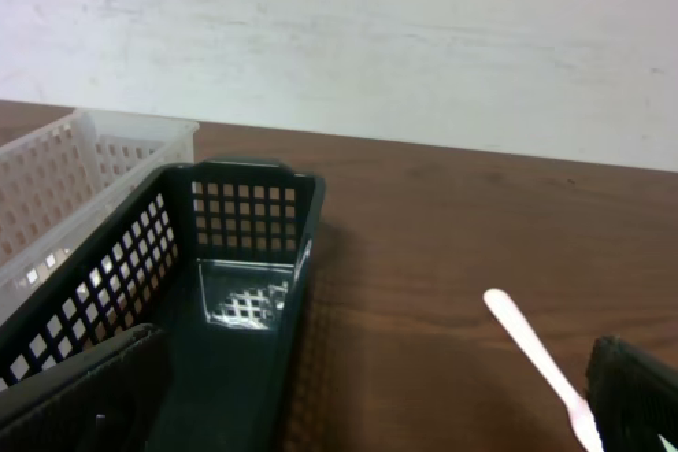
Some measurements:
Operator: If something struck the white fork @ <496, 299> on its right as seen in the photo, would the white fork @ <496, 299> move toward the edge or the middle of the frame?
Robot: The middle.
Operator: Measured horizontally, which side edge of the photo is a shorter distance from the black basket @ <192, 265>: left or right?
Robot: Left.
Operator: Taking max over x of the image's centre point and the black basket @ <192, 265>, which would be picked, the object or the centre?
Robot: The centre.
